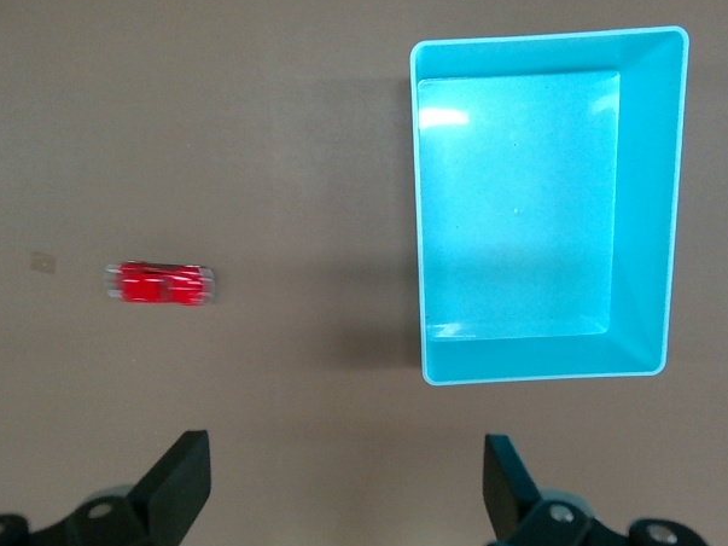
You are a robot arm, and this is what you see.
From the gripper's fingertips, is the box at x=669, y=201 at most 40in away in a straight line? Answer yes or no.
yes
right or left: where does the toy have to go to get to the box at x=669, y=201?
right
Say whether the box at x=669, y=201 appears up or down from the toy in the image.
up
Picture the gripper moving 30in forward the way it points: would its fingertips end up past the toy? Answer yes or no.
yes
